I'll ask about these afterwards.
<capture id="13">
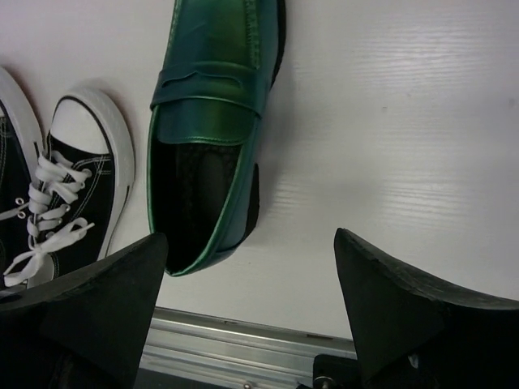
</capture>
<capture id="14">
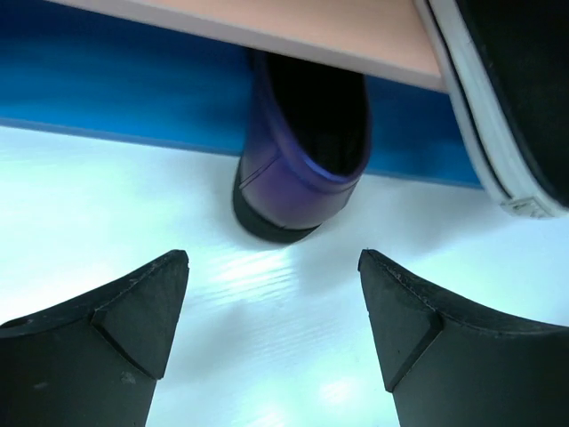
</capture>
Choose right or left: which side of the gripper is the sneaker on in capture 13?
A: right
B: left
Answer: B
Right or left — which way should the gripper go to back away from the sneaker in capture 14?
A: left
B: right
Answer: A
